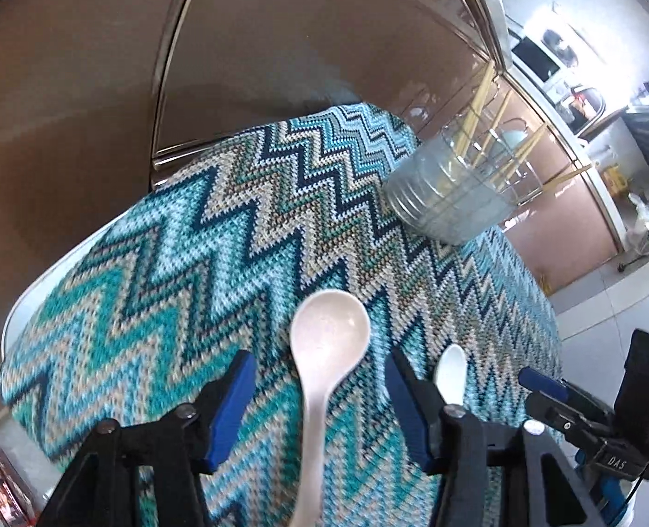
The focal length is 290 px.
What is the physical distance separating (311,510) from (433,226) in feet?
0.880

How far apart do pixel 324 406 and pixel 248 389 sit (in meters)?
0.062

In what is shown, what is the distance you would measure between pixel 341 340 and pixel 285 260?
65mm

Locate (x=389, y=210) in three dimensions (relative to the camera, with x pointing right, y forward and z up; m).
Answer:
(0.066, 0.284, 0.055)

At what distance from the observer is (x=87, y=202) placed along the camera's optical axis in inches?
7.33

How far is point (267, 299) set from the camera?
167 mm

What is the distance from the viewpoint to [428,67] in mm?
432

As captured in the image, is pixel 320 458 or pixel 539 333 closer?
pixel 320 458

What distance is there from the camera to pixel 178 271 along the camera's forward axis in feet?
0.479

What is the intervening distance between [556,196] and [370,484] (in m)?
1.240

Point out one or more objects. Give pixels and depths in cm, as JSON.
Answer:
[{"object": "zigzag cloth", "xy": [139, 293], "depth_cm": 12.8}, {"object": "pinkish spoon", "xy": [325, 363], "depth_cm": 15.4}]

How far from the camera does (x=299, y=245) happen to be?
0.202m

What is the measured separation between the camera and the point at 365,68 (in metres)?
0.328

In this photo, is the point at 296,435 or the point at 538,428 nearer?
the point at 538,428

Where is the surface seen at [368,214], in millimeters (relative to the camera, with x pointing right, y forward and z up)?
(41, 261, 46)

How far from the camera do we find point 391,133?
0.404m

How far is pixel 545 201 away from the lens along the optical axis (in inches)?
35.37
